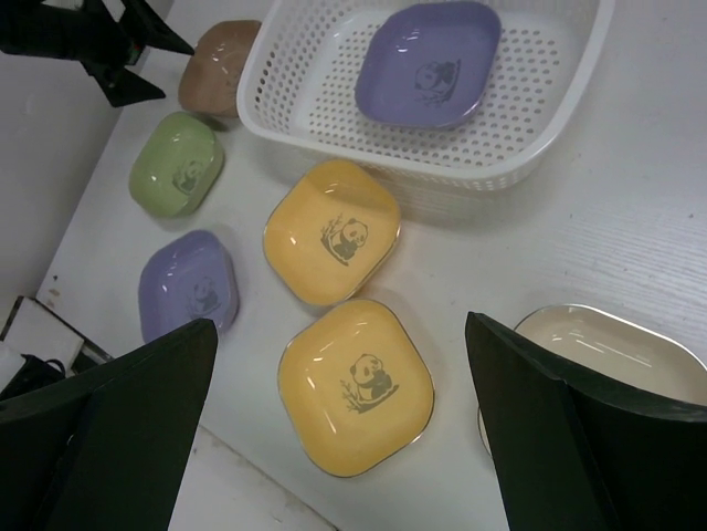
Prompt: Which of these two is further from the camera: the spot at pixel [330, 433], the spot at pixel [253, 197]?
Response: spot at pixel [253, 197]

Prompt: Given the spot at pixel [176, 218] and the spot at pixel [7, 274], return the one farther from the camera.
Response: spot at pixel [7, 274]

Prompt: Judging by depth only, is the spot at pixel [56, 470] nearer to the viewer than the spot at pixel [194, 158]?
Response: Yes

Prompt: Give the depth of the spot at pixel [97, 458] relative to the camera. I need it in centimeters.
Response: 8.2

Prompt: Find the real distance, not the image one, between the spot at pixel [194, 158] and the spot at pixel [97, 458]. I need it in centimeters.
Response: 60.2

